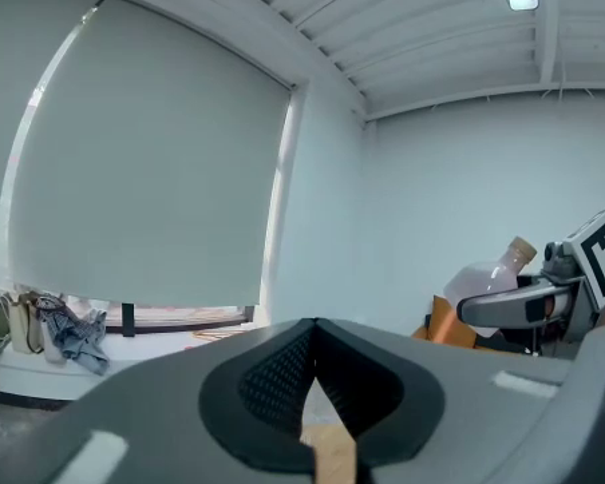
How far does the camera sit from point x=327, y=197 in cm?
179
Which is at a greater distance from the camera, point x=390, y=92 or point x=202, y=244?
point x=390, y=92
Which one is more distant from the lens: point x=261, y=250 or point x=171, y=246?
point x=261, y=250
